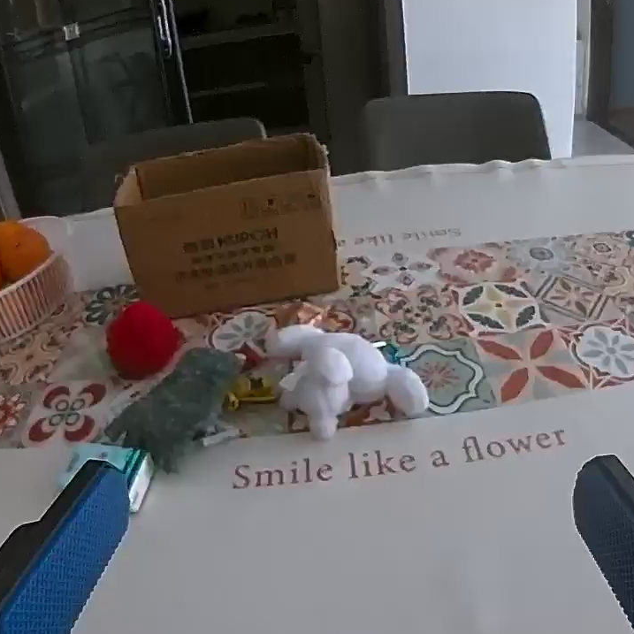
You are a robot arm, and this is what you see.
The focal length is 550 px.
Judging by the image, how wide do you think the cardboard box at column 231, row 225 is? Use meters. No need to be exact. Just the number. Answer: 0.23
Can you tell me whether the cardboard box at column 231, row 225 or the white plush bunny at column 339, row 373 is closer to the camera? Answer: white plush bunny
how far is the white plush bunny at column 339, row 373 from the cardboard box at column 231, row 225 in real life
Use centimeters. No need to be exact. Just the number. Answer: 22
